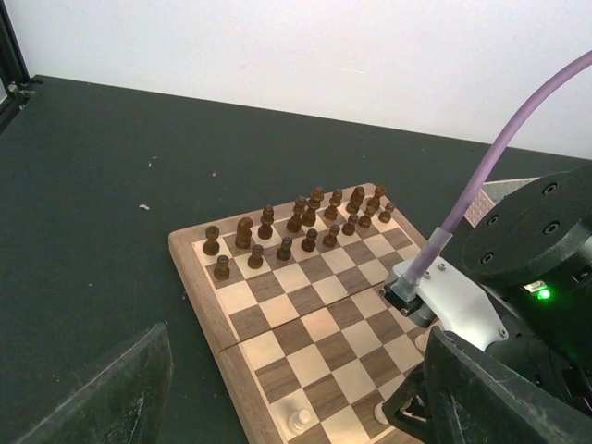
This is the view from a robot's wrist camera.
- Which of the spot at column 510, row 183 and the spot at column 504, row 350 is at the greater distance from the camera?
- The spot at column 510, row 183 is further.
- Quick check: how far is the spot at column 510, row 183 from the spot at column 101, row 413? [metres]
- My estimate is 0.627 m.
- Estimate the distance between the camera and the spot at column 101, row 413. [metres]
- It's about 0.064 m away.
- I'd like to know the distance between the spot at column 267, row 367 and the spot at column 359, row 29. [metres]
- That's roughly 0.529 m.
